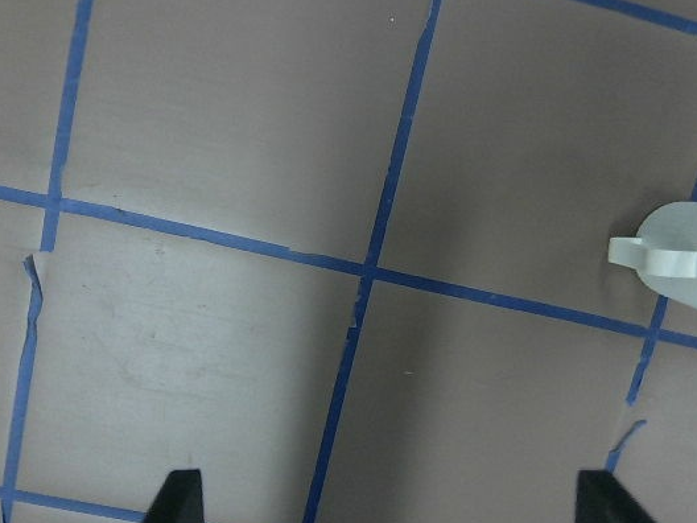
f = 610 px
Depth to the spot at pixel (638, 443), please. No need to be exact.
Somewhere near 0.51 m.
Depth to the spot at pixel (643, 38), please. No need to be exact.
Somewhere near 0.45 m.
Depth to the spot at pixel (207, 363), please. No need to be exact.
Somewhere near 0.48 m.
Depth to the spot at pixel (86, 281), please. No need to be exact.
Somewhere near 0.46 m.
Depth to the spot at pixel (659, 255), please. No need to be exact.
Somewhere near 0.43 m.
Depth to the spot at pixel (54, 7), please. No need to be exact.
Somewhere near 0.43 m.
